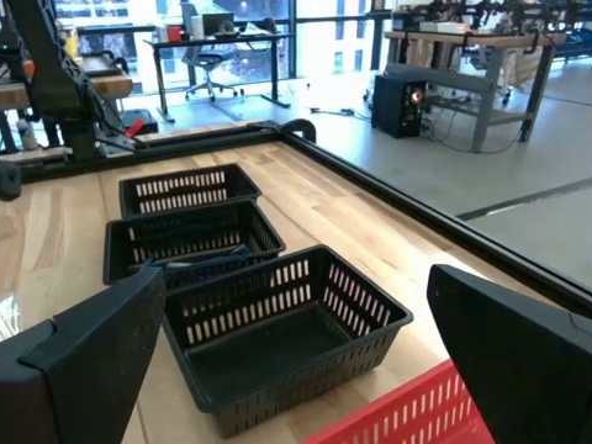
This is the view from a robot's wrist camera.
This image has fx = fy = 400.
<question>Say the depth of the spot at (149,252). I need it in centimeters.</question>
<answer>42.1 centimeters</answer>
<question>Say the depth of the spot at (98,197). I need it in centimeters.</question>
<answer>57.1 centimeters</answer>
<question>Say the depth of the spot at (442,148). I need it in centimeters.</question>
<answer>333.3 centimeters</answer>
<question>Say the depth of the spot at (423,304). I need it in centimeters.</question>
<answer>37.2 centimeters</answer>
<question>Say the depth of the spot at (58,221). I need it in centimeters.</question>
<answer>50.8 centimeters</answer>
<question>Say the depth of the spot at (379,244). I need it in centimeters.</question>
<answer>46.1 centimeters</answer>
